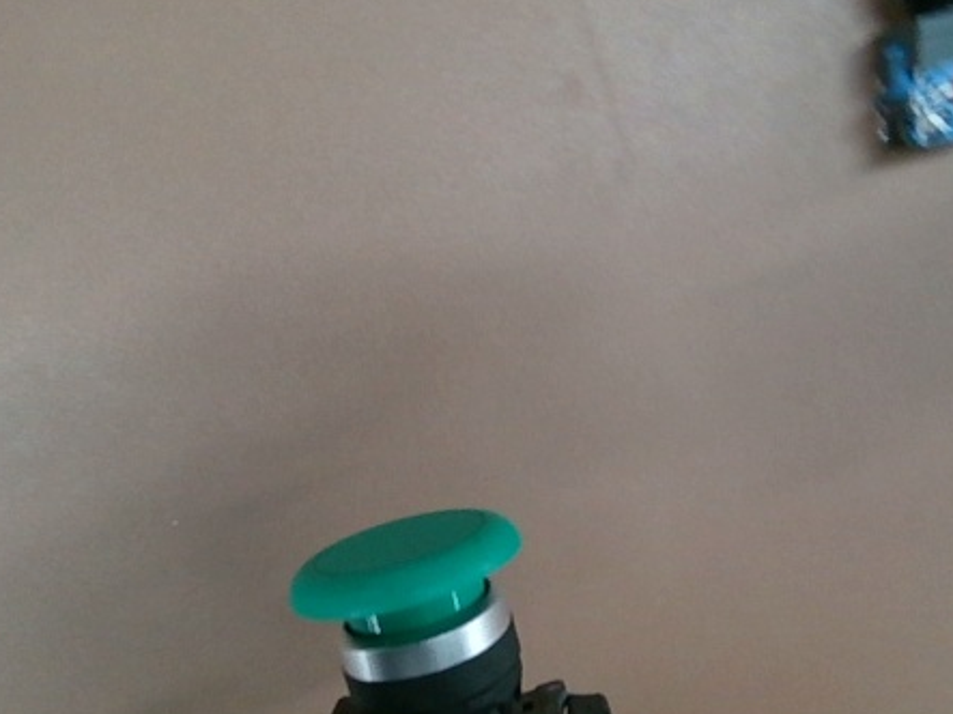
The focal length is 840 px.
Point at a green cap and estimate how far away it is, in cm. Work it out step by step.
Pixel: (409, 577)
Endpoints: (302, 614), (519, 542)
Size in the image = √((519 − 302)² + (614 − 542)²) = 229 px
Physical size ≈ 3.7 cm
Depth = focal length × physical size ÷ size in the image = 840 × 3.7 ÷ 229 = 13.6 cm
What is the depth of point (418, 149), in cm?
28.1
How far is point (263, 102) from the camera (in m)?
0.274
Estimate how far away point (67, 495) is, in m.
0.303
